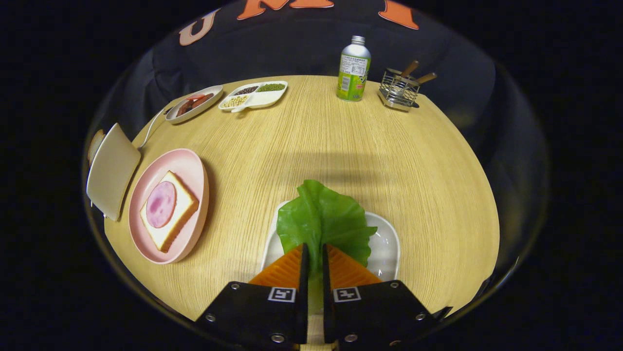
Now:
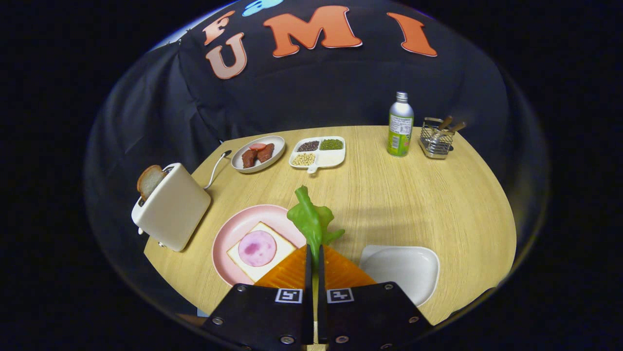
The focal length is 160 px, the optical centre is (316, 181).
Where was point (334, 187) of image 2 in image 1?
[259, 127]
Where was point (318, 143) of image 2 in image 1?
[257, 87]
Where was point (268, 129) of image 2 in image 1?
[217, 83]
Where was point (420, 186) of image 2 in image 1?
[372, 132]
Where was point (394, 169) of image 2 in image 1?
[341, 111]
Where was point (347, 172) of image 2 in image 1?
[281, 111]
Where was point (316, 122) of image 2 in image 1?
[266, 72]
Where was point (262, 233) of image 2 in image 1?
[166, 184]
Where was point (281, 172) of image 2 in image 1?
[209, 117]
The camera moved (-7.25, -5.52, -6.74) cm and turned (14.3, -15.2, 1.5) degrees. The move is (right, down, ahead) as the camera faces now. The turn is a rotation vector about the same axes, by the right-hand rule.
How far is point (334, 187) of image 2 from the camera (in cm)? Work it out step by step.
In image 1: (259, 127)
Lens distortion: too large to triangulate
Estimated depth ≈ 37.2 cm
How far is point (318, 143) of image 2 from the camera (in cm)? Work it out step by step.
In image 1: (257, 87)
Lens distortion: too large to triangulate
Estimated depth ≈ 51.2 cm
